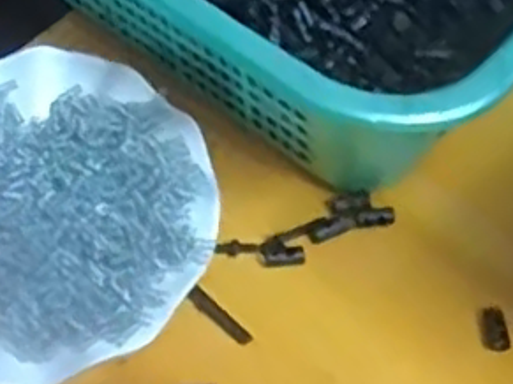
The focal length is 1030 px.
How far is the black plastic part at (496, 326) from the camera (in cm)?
45.4
